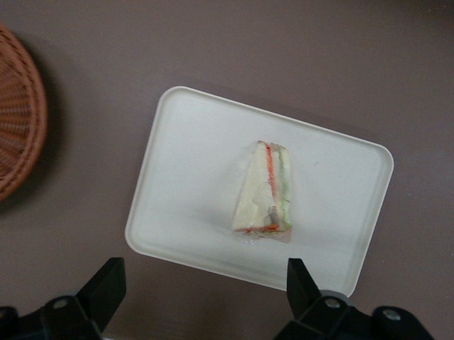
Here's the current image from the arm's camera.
Question: Need to align with the tray at (184, 176): what's my horizontal and vertical correction? (in meters) Round it. Use a full sentence.
Answer: The horizontal and vertical correction to target the tray at (184, 176) is 0.05 m to the left and 0.00 m up.

Question: Which way should the end effector shift to line up with the sandwich at (264, 190), left or right? Use a full sentence.
Answer: The sandwich at (264, 190) is positioned to the gripper's right.

Question: how far in front of the tool tip is the sandwich at (264, 190), along the approach
(in meters) Round it. Use a full sentence.
Answer: Projected onto the approach axis, the distance from the fingertips to the sandwich at (264, 190) comes to 0.25 m.

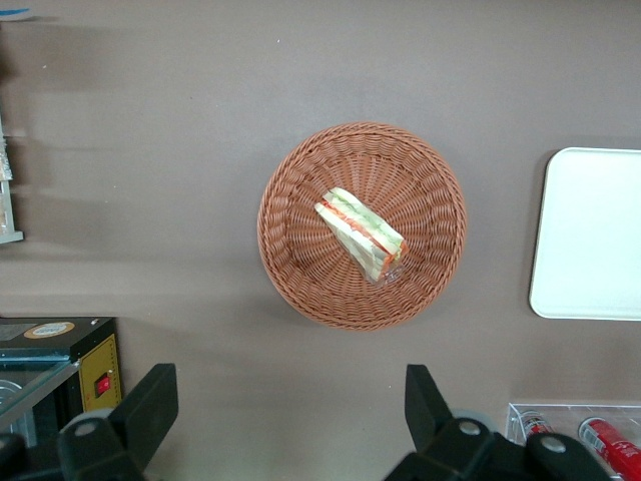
Question: Need to align with the sandwich at (361, 235): what's my horizontal and vertical correction? (in meters) Round it. Use a full sentence.
Answer: The horizontal and vertical correction to target the sandwich at (361, 235) is 0.06 m to the right and 0.01 m up.

Question: how far in front of the tool tip is the sandwich at (361, 235), along the approach
(in meters) Round it. Use a full sentence.
Answer: Projected onto the approach axis, the distance from the fingertips to the sandwich at (361, 235) comes to 0.34 m.

